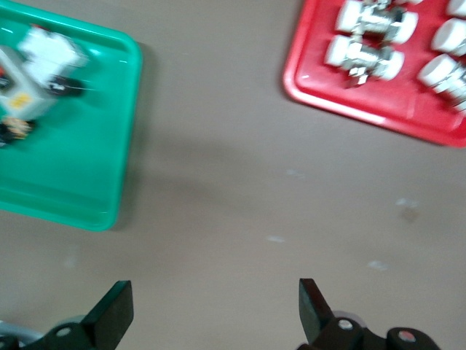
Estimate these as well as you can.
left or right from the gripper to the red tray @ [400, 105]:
right
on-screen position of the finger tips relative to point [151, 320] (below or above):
above
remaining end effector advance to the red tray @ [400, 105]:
31 cm
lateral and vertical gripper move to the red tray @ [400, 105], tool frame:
right by 28 cm and up by 16 cm
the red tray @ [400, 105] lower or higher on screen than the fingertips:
higher
